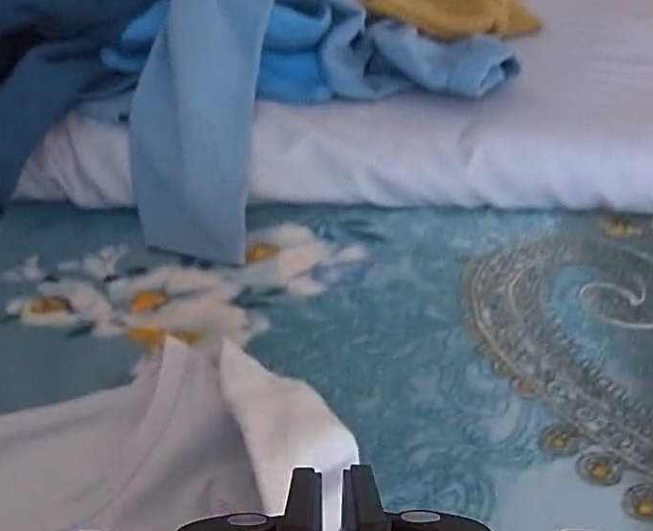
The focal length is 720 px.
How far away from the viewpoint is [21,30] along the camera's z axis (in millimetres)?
500

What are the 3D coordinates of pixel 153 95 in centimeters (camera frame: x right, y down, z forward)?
(-11.7, -11.6, 47.3)

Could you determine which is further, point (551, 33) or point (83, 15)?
point (551, 33)

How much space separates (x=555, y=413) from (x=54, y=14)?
1.439 feet

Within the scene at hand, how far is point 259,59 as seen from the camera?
50.2cm

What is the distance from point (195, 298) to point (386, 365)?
0.415 feet

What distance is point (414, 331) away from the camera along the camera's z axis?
0.39 m

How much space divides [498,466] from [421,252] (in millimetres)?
174

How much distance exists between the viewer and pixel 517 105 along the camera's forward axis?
0.52 metres

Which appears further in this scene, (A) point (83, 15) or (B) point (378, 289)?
(A) point (83, 15)

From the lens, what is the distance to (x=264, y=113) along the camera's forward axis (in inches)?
19.52

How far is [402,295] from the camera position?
41.2 centimetres

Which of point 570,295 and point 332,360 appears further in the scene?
point 570,295

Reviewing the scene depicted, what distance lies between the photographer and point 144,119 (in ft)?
1.55

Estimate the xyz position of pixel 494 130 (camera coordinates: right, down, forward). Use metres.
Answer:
(0.116, -0.094, 0.485)

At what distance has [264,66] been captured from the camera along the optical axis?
52.9 cm

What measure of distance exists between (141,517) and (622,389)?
239 mm

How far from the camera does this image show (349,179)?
1.566 ft

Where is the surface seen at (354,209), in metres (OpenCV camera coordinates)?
(0.019, -0.038, 0.494)

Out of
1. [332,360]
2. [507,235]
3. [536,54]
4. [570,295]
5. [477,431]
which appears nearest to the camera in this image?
[477,431]

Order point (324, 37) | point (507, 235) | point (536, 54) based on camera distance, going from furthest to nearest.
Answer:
point (536, 54) > point (324, 37) > point (507, 235)

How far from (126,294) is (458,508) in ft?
0.79

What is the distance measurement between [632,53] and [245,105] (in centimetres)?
39.3
